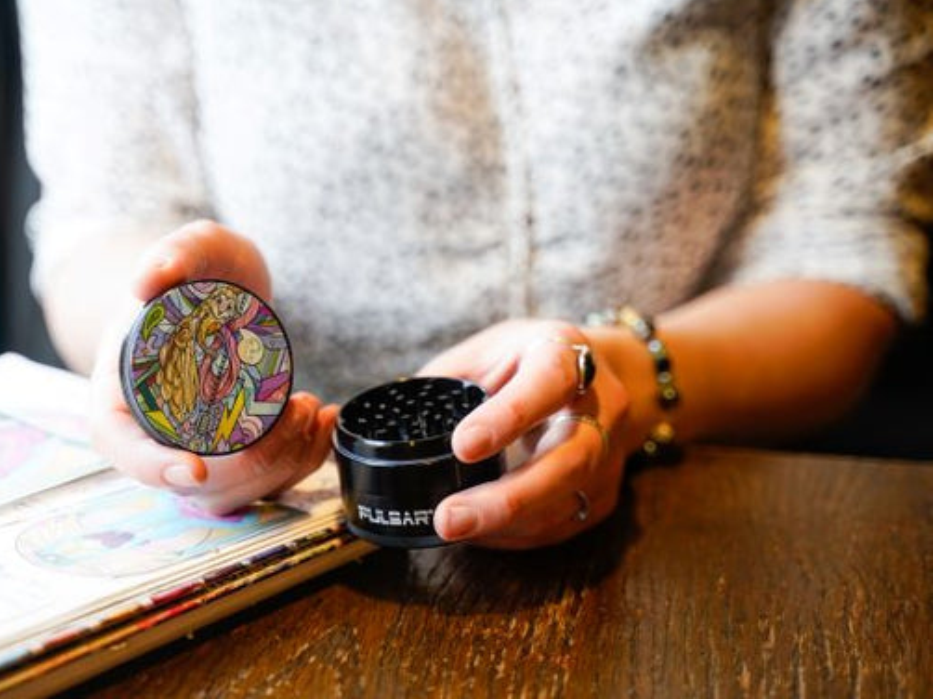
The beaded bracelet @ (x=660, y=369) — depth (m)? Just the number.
0.720

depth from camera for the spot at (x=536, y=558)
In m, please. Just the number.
0.612

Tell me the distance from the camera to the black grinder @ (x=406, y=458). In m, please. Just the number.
0.563

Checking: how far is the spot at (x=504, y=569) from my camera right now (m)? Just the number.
0.603

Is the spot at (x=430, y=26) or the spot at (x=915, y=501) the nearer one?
spot at (x=915, y=501)

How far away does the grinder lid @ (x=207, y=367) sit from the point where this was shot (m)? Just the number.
0.582

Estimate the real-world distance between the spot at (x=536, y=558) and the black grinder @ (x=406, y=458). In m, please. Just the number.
0.080

